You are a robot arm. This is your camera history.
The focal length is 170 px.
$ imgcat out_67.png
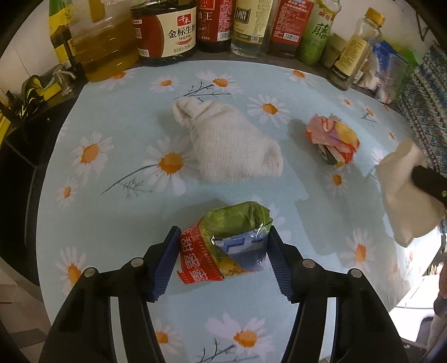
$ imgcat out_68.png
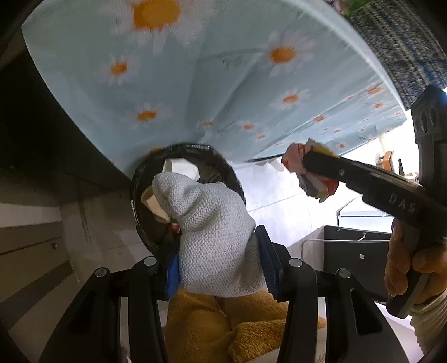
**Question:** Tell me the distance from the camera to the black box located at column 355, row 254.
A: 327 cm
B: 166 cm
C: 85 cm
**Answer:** C: 85 cm

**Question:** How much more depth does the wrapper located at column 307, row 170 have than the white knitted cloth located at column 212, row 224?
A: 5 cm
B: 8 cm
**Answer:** A: 5 cm

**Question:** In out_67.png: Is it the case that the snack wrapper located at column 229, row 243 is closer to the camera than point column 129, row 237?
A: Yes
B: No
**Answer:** A: Yes

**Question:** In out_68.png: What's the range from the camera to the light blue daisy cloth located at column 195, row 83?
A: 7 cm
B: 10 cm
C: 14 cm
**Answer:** C: 14 cm

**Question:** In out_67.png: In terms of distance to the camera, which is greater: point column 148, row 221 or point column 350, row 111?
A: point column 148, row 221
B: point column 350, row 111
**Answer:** B: point column 350, row 111

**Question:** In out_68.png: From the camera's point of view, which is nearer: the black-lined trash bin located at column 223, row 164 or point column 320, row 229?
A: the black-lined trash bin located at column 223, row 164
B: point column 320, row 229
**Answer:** A: the black-lined trash bin located at column 223, row 164

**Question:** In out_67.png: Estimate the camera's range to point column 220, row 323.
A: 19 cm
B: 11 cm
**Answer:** B: 11 cm

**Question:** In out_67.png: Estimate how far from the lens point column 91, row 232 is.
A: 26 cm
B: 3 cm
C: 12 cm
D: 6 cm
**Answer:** C: 12 cm

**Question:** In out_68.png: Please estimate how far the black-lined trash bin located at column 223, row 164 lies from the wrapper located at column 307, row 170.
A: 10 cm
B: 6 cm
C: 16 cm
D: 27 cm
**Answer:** D: 27 cm

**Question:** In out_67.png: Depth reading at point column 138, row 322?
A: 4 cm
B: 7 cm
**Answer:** A: 4 cm

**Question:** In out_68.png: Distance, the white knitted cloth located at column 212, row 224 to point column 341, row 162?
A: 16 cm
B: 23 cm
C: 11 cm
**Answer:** C: 11 cm

